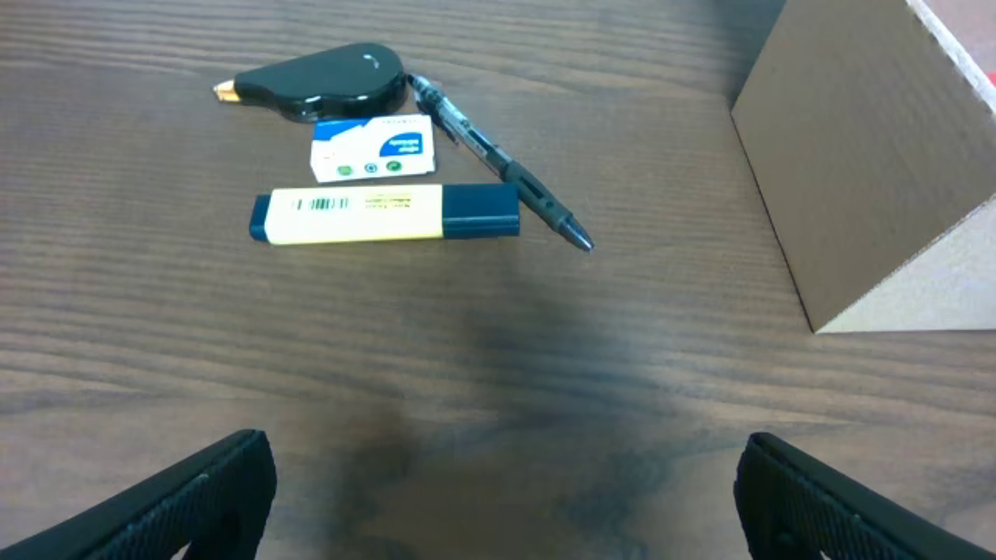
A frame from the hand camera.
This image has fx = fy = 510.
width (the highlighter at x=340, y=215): 2.5 centimeters
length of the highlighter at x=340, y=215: 11.4 centimeters
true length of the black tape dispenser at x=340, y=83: 10.0 centimeters
